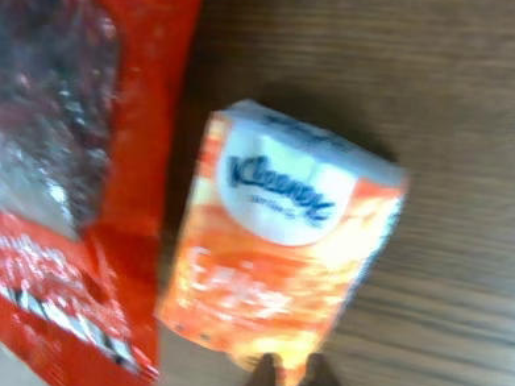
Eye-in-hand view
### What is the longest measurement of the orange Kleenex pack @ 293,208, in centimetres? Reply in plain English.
The physical length of the orange Kleenex pack @ 293,208 comes to roughly 7 cm.

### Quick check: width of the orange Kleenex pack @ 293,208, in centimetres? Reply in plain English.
The estimated width of the orange Kleenex pack @ 293,208 is 5 cm.

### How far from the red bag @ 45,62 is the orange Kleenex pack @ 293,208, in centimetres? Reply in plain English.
In the real scene, the orange Kleenex pack @ 293,208 and the red bag @ 45,62 are separated by 8 cm, point to point.

